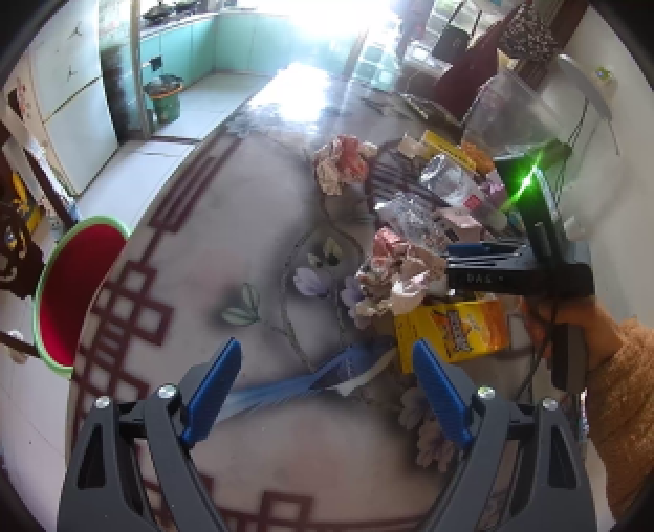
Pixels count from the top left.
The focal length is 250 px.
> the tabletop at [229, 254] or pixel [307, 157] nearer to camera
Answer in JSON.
{"answer": "tabletop at [229, 254]"}
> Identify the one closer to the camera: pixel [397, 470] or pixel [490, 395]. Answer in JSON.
{"answer": "pixel [490, 395]"}
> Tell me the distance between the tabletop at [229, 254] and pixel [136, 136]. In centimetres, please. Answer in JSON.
{"answer_cm": 186.0}
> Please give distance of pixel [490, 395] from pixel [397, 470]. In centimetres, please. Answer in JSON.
{"answer_cm": 17.5}
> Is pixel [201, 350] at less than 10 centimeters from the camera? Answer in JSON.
{"answer": false}
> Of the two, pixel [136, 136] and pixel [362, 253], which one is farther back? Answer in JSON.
{"answer": "pixel [136, 136]"}
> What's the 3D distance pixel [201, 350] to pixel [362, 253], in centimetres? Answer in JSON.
{"answer_cm": 18.6}
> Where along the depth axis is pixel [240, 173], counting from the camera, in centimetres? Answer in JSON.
{"answer_cm": 27.6}
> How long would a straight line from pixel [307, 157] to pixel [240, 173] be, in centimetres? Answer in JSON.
{"answer_cm": 9.6}
